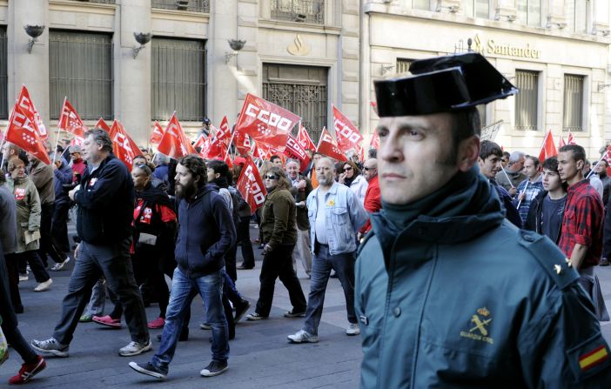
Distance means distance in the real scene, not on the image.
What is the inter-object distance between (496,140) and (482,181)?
29018mm

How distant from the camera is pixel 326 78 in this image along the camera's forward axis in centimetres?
2605

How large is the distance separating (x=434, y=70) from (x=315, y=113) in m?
24.0

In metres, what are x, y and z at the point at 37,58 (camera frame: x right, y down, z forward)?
(-7.27, -3.69, 20.16)

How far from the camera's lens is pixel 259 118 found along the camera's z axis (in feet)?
43.7

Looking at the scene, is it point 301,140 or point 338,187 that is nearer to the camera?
point 338,187

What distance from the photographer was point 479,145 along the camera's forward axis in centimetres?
192

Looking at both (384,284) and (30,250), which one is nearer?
(384,284)

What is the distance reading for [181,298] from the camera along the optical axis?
21.2 ft

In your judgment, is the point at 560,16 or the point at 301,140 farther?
the point at 560,16

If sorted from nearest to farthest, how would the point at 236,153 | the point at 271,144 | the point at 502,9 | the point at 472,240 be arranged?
the point at 472,240 < the point at 271,144 < the point at 236,153 < the point at 502,9

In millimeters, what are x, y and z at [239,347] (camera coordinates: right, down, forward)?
(-665, 1551, 7512)

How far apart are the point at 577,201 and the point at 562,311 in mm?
4897

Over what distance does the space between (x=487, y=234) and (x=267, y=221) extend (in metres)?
7.61

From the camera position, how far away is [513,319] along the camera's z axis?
1711 millimetres

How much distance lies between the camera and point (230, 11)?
23250 mm

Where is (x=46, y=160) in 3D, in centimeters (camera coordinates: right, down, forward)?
(-388, -51, 1110)

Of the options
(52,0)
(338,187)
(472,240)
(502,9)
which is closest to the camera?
(472,240)

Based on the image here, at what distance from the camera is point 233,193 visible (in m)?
10.4

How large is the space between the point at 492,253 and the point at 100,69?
2127cm

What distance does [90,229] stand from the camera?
6.90m

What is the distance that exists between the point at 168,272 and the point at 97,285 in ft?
3.06

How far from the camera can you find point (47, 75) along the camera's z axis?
20484mm
